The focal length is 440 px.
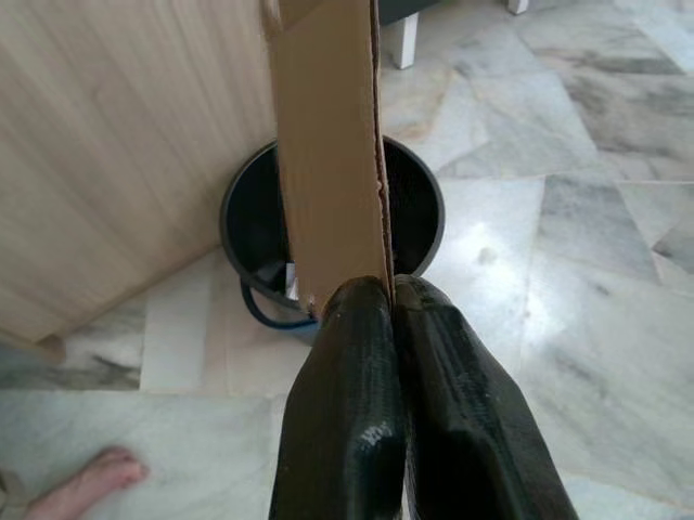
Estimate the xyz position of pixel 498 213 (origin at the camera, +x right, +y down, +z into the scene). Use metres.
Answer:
(0.297, -0.089, 0.882)

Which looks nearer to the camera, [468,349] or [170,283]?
[468,349]

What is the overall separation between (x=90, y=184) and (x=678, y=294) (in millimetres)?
970

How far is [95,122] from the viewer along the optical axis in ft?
1.551

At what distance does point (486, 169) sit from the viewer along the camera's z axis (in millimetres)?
929

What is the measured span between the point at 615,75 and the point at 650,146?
0.718 ft

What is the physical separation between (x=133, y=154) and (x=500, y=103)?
31.92 inches

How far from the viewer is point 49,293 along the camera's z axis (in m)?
0.614

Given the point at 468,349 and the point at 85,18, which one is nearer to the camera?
the point at 468,349

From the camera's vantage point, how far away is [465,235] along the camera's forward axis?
86.0 cm

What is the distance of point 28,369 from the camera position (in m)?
0.774

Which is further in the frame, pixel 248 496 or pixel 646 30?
pixel 646 30

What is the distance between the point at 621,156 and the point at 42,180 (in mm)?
1039

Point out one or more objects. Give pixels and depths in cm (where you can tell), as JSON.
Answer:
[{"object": "marble floor", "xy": [564, 249], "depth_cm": 84.7}, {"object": "flat cardboard sheet", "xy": [326, 142]}, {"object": "wooden cabinet", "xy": [120, 142], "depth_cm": 50.6}]

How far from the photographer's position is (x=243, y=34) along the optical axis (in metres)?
0.498

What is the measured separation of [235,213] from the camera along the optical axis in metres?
0.572

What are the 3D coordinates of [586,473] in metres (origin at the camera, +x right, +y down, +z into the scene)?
(0.362, 0.332, 0.671)

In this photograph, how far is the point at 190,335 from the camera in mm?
776
